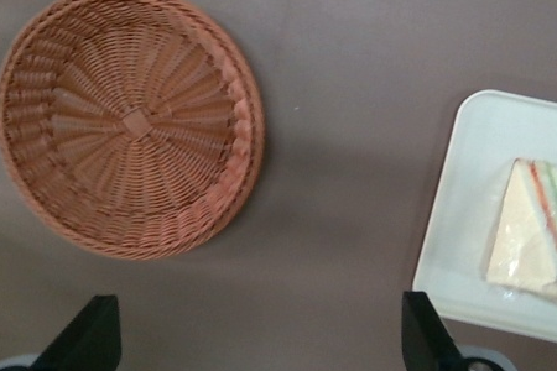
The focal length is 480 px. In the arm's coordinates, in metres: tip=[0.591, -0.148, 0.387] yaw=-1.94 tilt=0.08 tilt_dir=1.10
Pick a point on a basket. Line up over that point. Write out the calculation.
Basket: at (129, 123)
Where the gripper would land: (309, 117)
Offset right in the image ≈ -0.205 m
Offset up in the image ≈ -0.004 m
Image right, in the arm's axes = (cos(yaw), sin(yaw)) = (cos(-1.94), sin(-1.94)) = (-0.361, -0.933)
Image up, in the arm's axes = (-sin(yaw), cos(yaw)) = (0.933, -0.361)
Move = offset right × image right + offset up × image up = -0.205 × (-0.361, -0.933) + (-0.004) × (0.933, -0.361) = (0.070, 0.193) m
New position = tip + move = (0.591, -0.148) + (0.070, 0.193) = (0.661, 0.045) m
Length of the move = √(0.070² + 0.193²) = 0.205 m
Lined up to begin with (within 0.02 m)? 0.205 ≥ 0.02, so no
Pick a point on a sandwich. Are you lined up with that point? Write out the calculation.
Sandwich: at (537, 235)
Where the gripper would land: (309, 117)
Offset right in the image ≈ 0.234 m
Offset up in the image ≈ -0.112 m
Image right, in the arm's axes = (cos(yaw), sin(yaw)) = (cos(-1.94), sin(-1.94)) = (-0.361, -0.933)
Image up, in the arm's axes = (-sin(yaw), cos(yaw)) = (0.933, -0.361)
Move = offset right × image right + offset up × image up = 0.234 × (-0.361, -0.933) + (-0.112) × (0.933, -0.361) = (-0.189, -0.178) m
New position = tip + move = (0.591, -0.148) + (-0.189, -0.178) = (0.402, -0.326) m
Length of the move = √((-0.189)² + (-0.178)²) = 0.260 m
Lined up (within 0.02 m)? 0.260 ≥ 0.02, so no
